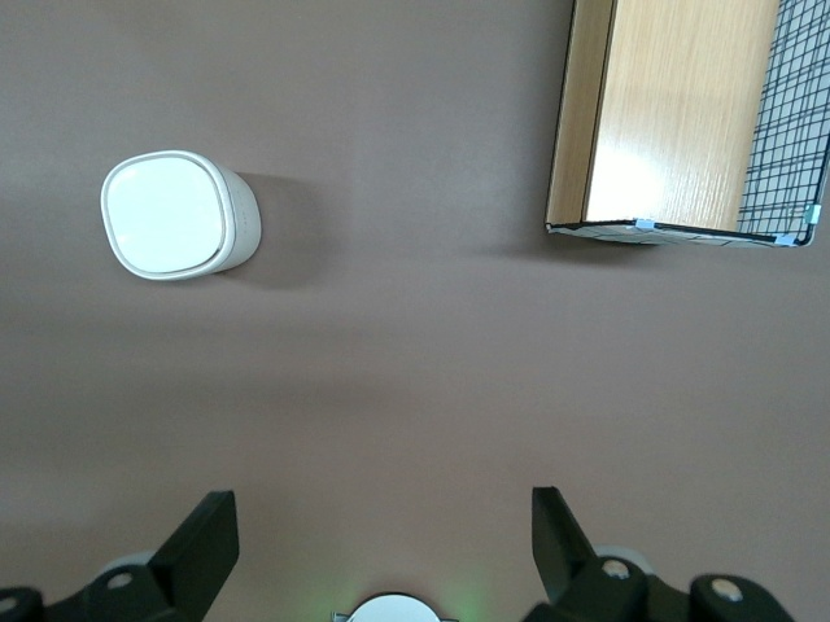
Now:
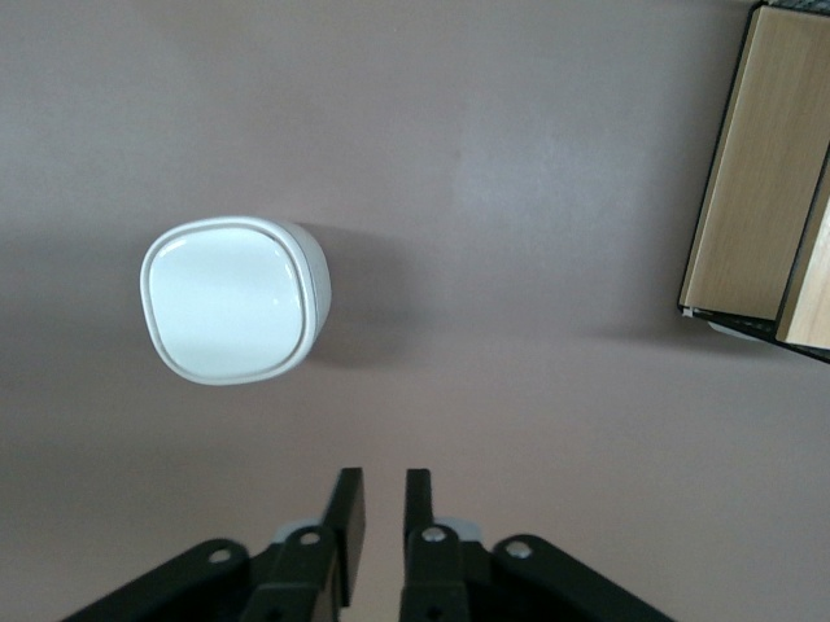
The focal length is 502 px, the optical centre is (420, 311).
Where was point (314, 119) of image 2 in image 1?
[242, 89]
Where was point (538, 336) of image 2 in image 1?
[433, 256]
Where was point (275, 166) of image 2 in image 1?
[213, 127]
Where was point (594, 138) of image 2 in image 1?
[463, 92]
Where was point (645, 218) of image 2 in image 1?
[511, 155]
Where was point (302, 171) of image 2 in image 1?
[235, 130]
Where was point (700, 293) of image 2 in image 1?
[559, 212]
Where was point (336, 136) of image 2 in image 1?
[259, 101]
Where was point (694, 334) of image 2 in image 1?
[563, 250]
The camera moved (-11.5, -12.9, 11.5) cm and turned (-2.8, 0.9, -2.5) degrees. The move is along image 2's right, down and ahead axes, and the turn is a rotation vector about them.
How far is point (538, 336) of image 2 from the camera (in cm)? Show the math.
Same point in image 1: (433, 256)
Lens distortion: small
Without the rotation = (433, 256) rotated by (2.8, -0.9, 2.5) degrees = (428, 232)
Disparity in x = 428 - 538 = -110 px
Pixels from centre = 428 - 420 = 8 px
Depth = (focal length · move right - pixels from centre · move ahead) / disparity = (502 · (-11.5) - 8 · 11.5) / (-110) = (-5773 - 92) / (-110) = -5865 / (-110) = 53.3 cm
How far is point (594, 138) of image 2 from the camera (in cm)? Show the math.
Same point in image 1: (463, 92)
Lens distortion: small
Without the rotation = (463, 92) rotated by (2.8, -0.9, 2.5) degrees = (466, 64)
Disparity in x = 466 - 594 = -128 px
Pixels from centre = 466 - 420 = 46 px
Depth = (focal length · move right - pixels from centre · move ahead) / disparity = (502 · (-11.5) - 46 · 11.5) / (-128) = (-5773 - 529) / (-128) = -6302 / (-128) = 49.2 cm
